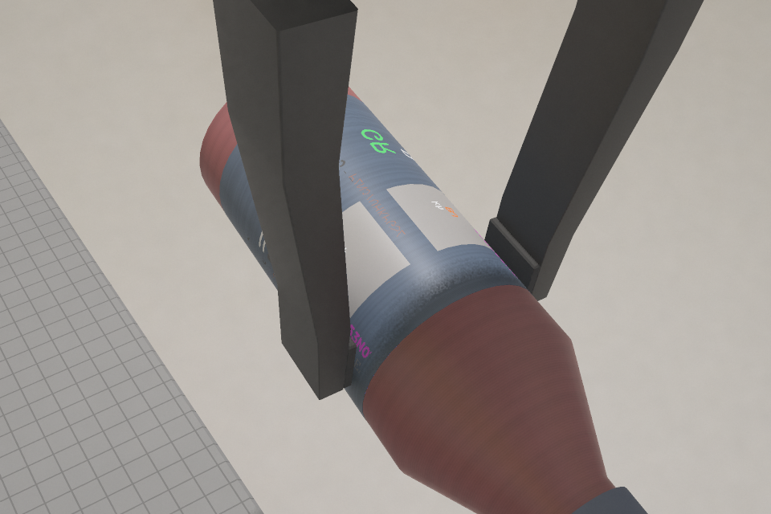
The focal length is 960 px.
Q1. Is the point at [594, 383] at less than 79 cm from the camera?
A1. Nope

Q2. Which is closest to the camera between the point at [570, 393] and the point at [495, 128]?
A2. The point at [570, 393], by the look of it.

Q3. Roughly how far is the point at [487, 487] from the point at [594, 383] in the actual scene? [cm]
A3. Looks like 156.2 cm.

